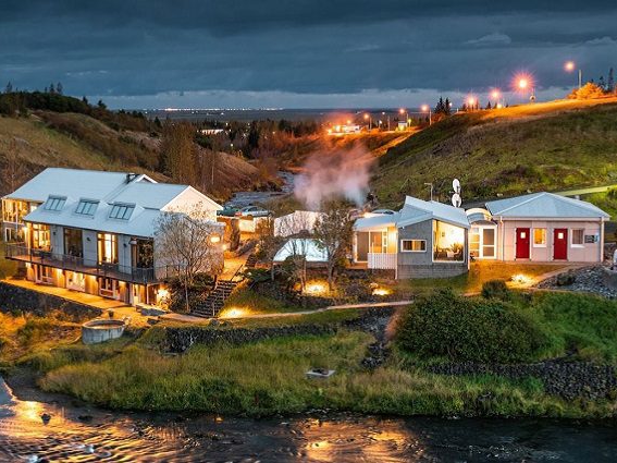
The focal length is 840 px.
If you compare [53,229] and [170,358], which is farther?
[53,229]

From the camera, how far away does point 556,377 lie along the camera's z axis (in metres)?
31.2

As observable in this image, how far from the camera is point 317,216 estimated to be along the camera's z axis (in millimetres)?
43500

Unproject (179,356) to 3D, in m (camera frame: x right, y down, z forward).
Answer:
(-5.34, 5.16, 34.72)

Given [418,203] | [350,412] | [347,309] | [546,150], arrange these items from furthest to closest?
1. [546,150]
2. [418,203]
3. [347,309]
4. [350,412]

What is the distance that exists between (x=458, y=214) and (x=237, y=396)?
59.9ft

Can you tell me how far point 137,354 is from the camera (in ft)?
114

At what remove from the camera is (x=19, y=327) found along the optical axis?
4216 cm

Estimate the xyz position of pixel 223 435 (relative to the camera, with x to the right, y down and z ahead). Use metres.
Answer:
(-2.90, 6.95, 28.71)

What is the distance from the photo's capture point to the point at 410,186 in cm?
7276

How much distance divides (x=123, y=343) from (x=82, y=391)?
14.5ft

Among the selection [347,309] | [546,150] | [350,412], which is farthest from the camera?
[546,150]

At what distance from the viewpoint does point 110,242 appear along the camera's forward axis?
4571 cm

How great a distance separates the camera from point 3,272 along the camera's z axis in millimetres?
51283

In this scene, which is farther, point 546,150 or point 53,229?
point 546,150

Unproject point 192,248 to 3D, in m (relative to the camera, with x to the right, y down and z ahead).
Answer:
(-5.63, 0.84, 40.72)

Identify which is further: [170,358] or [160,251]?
[160,251]

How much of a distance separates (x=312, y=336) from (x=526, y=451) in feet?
37.5

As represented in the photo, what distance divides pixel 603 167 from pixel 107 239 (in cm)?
4167

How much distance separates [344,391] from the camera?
103ft

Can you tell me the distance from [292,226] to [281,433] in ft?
61.0

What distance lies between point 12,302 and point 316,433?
2517cm

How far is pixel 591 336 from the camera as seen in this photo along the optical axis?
112 ft
